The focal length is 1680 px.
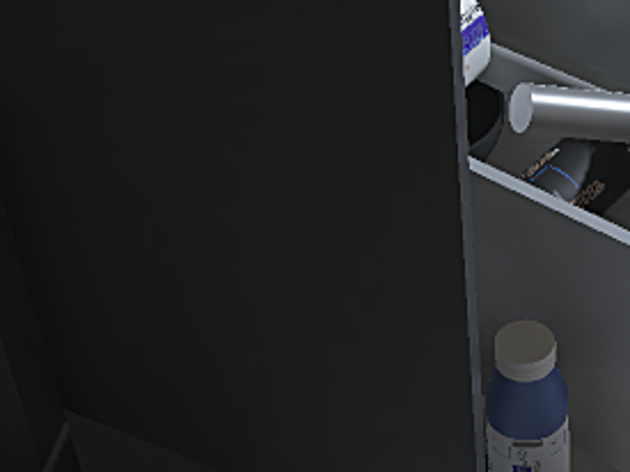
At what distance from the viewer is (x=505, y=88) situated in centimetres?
100.9

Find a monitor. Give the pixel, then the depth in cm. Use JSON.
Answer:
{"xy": [35, 166], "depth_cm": 76.3}

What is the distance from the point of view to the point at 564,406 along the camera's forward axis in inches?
33.36

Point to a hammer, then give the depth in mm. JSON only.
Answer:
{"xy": [587, 106], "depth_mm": 893}

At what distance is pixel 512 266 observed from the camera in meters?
0.883

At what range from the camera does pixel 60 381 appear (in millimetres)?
874

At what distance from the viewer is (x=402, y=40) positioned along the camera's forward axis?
0.594 metres

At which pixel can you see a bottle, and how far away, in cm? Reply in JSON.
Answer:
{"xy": [528, 429], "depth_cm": 84.3}
